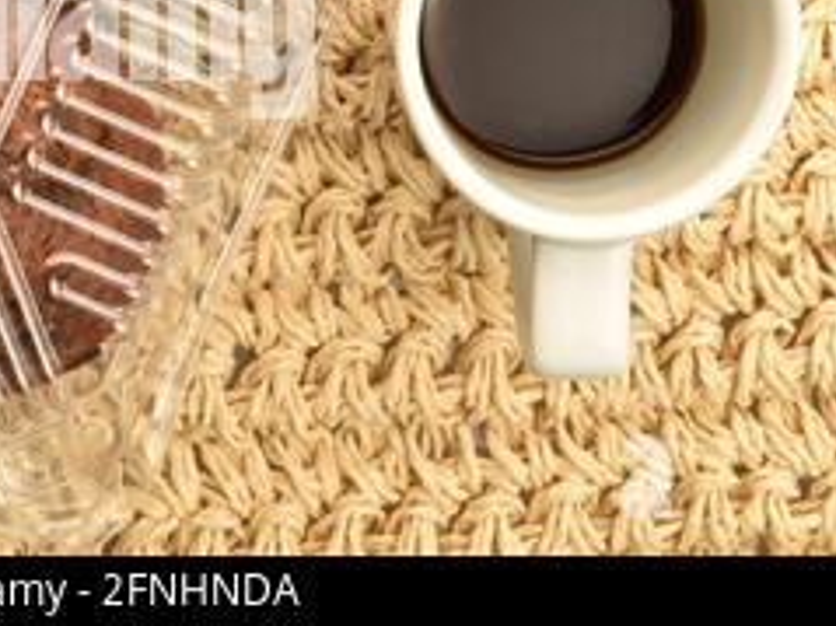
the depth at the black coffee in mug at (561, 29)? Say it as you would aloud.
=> sixty-eight centimetres
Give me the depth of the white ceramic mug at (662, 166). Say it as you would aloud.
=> sixty-six centimetres
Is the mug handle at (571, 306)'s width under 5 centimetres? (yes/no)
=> yes
